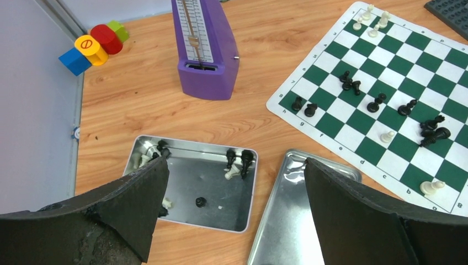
* **the white pawn at 429,187 distance from fingertips:** 34.6 cm.
